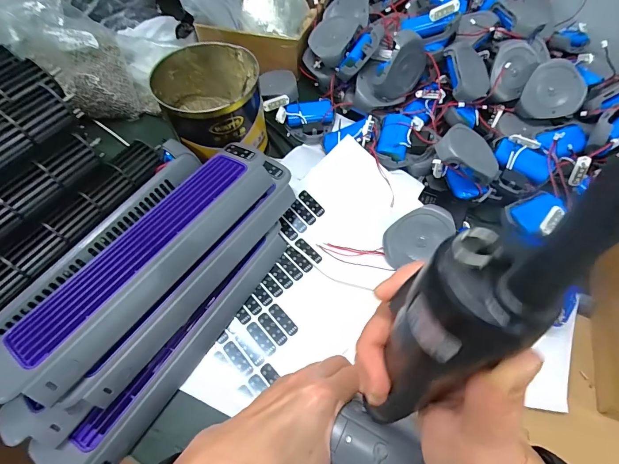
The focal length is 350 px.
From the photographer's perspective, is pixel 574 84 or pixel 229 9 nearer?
pixel 574 84

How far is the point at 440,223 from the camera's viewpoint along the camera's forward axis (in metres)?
0.373

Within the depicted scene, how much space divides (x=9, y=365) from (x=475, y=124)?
54.9 centimetres

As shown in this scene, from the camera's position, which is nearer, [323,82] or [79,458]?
[79,458]

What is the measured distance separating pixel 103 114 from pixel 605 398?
2.243 ft

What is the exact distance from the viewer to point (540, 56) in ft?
1.595

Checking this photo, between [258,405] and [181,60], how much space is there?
0.388m

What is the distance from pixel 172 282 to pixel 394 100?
0.368 m

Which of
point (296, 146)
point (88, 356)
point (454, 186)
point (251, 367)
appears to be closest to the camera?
point (88, 356)

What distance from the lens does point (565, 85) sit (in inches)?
17.90

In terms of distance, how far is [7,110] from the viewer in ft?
1.028

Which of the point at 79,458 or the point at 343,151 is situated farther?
the point at 343,151

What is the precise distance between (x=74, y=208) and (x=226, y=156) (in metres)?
0.156

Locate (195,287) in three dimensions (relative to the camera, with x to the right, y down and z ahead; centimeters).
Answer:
(-10.9, 5.3, 33.2)

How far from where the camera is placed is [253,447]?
227 millimetres

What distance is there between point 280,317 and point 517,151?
34.6 centimetres

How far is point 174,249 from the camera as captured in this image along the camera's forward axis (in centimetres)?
31.8

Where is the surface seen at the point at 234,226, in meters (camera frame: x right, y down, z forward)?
(-0.077, -0.005, 0.359)

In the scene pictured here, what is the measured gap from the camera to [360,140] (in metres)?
0.429

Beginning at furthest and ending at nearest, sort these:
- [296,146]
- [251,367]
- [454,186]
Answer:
[296,146], [454,186], [251,367]

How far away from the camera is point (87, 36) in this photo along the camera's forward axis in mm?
472

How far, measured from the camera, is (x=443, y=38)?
456 millimetres

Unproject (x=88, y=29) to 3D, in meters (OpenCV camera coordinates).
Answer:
(-0.309, -0.283, 0.487)
